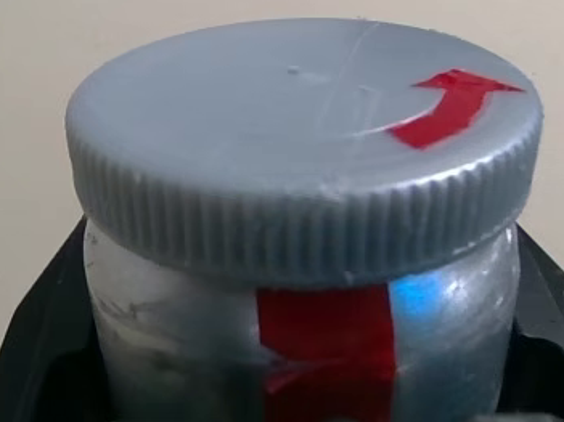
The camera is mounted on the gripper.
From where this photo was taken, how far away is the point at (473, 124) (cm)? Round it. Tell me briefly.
Somewhere near 7 cm.
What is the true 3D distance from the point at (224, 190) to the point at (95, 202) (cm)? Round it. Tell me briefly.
About 2 cm, straight-line.
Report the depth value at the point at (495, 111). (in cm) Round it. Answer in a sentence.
The point at (495, 111) sits about 8 cm away.
